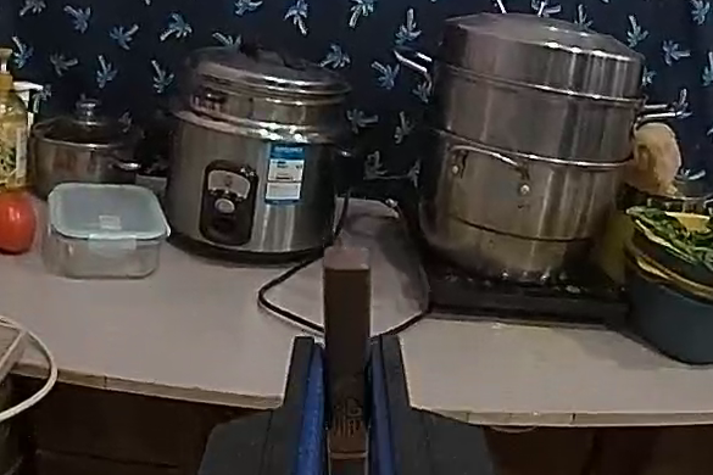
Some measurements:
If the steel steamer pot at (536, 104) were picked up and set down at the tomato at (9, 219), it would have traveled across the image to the left.
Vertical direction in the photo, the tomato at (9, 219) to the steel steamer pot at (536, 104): up.
